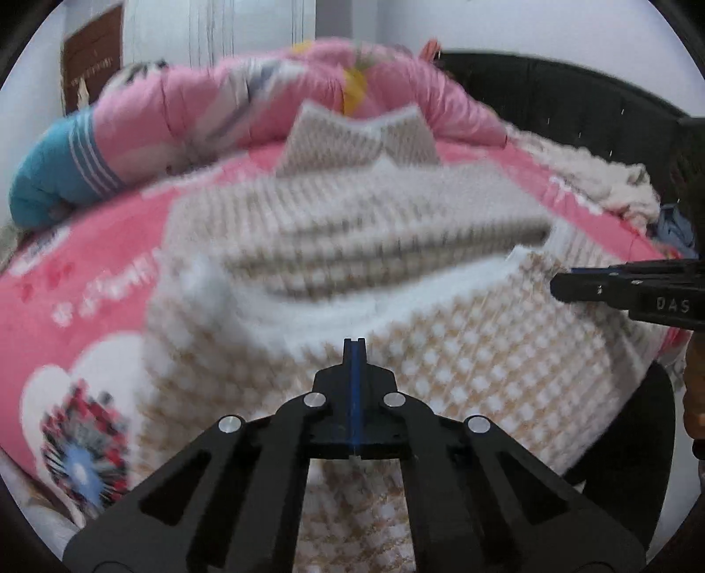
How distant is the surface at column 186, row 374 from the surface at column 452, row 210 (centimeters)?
24.3

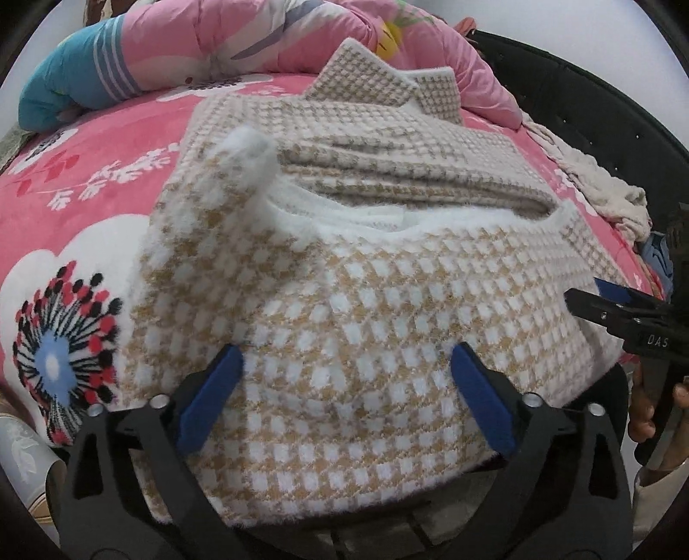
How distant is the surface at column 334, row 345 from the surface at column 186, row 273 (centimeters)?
6.4

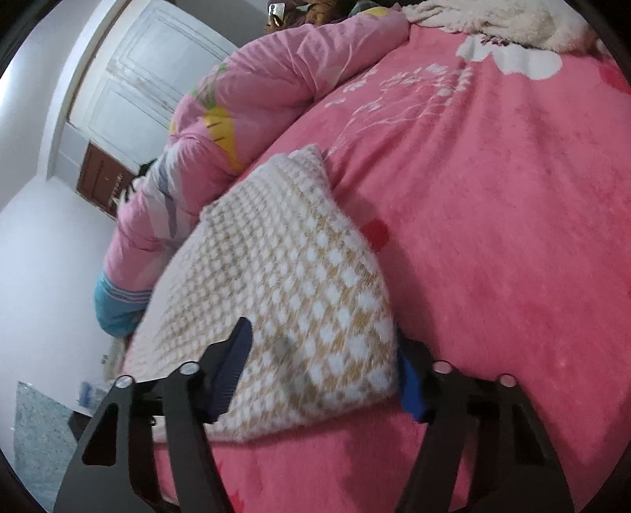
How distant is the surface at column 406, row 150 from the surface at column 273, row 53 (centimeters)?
46.7

